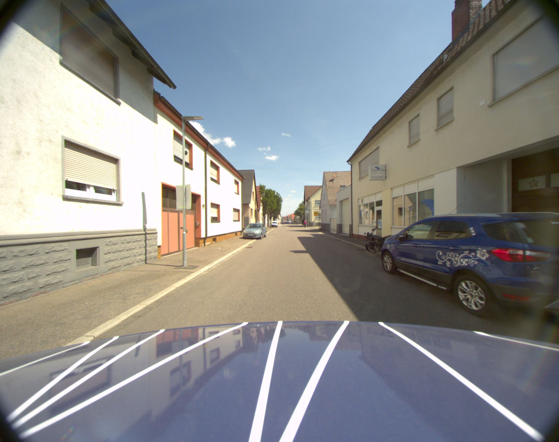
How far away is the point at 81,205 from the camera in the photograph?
16.2 ft

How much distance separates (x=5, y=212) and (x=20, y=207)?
0.80 ft

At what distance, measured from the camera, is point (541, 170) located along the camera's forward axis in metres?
6.02

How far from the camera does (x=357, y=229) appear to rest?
659 inches

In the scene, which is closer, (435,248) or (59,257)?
(435,248)

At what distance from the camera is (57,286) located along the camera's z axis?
14.3 feet

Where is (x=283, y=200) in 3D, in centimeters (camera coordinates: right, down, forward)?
(66, -529, 4622)

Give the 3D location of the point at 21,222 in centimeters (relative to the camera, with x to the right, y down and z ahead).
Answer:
(-511, -2, 387)

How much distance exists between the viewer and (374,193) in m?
13.4

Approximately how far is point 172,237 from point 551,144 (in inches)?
495

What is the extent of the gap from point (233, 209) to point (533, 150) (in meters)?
17.4

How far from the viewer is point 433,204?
8138 mm

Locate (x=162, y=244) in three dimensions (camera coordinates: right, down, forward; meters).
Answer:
(-5.09, 0.93, 8.45)

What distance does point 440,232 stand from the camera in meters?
3.89

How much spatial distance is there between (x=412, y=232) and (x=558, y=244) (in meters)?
2.11

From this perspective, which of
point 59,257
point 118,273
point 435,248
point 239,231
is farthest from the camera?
point 239,231

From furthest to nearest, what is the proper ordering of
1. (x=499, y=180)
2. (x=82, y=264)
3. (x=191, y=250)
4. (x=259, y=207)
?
(x=259, y=207), (x=191, y=250), (x=499, y=180), (x=82, y=264)

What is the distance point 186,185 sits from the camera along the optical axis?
32.8 ft

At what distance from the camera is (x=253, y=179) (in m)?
29.8

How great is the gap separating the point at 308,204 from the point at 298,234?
3909 cm

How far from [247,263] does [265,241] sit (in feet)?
28.9

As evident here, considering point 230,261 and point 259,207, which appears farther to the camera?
point 259,207

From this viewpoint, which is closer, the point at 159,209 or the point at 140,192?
the point at 140,192
